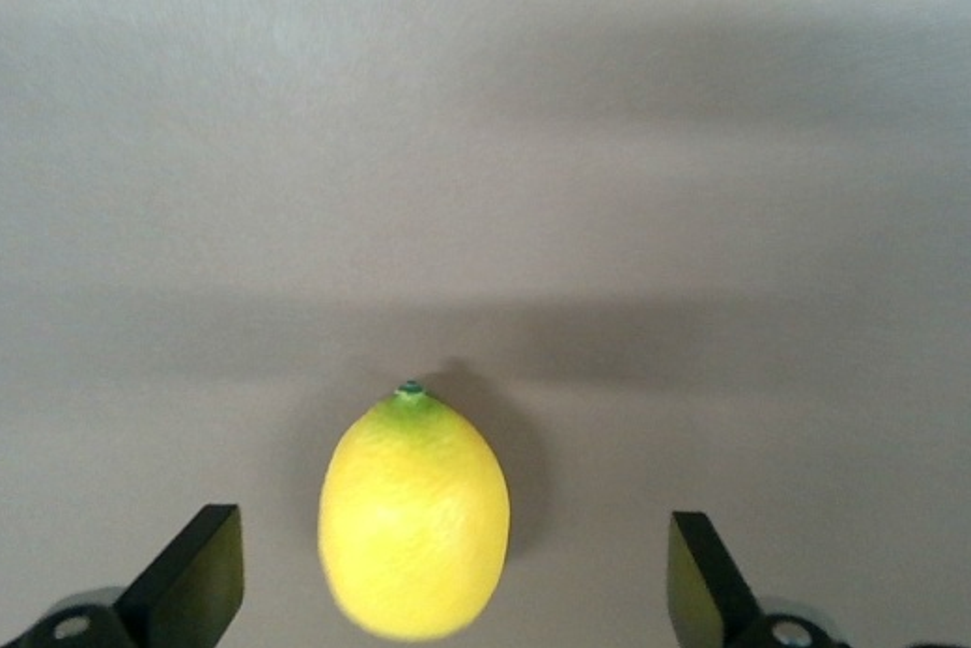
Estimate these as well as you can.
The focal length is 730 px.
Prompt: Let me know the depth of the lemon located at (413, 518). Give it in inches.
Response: 7.5

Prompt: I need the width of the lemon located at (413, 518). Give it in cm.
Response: 5.4

